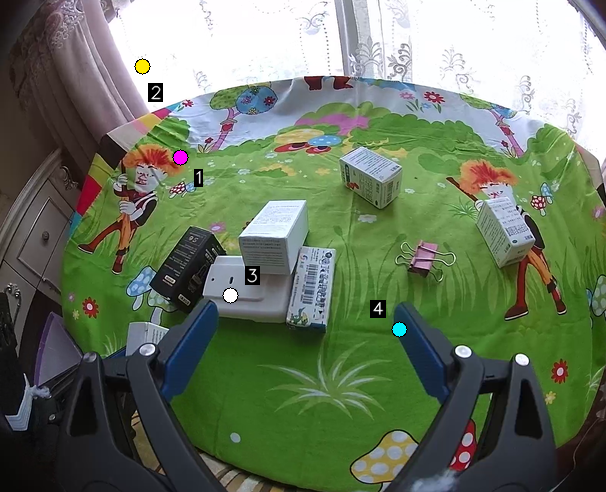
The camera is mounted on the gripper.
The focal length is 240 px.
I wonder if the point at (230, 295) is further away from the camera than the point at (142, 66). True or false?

False

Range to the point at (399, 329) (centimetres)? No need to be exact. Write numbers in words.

Ten centimetres

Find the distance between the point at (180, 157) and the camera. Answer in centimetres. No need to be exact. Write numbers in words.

Forty-one centimetres

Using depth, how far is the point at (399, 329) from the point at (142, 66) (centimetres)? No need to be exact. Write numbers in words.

Eighty-three centimetres

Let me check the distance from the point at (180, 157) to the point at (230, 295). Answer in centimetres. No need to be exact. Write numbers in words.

Thirty-six centimetres

